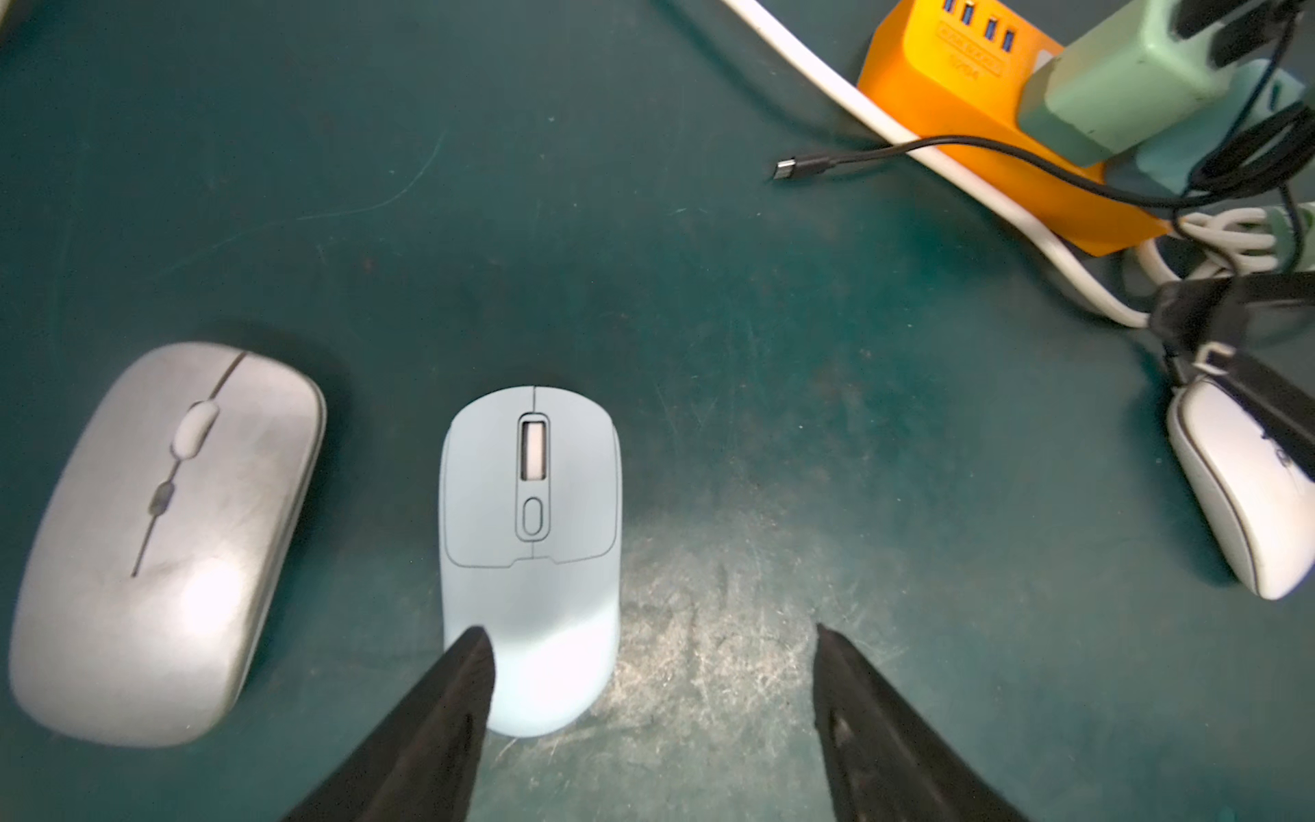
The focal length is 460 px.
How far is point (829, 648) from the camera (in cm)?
8.8
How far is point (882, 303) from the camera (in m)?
0.208
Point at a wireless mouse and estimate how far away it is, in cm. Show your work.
Location: (531, 449)
Edge pixels: (440, 561), (619, 561)
Span in the image = 619 - 440 = 179 px
Physical span: about 5.4 cm
Distance = focal length * physical span / span in the image = 460 * 5.4 / 179 = 13.9 cm
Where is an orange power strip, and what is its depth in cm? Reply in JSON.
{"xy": [956, 55], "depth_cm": 19.0}
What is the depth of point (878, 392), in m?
0.204
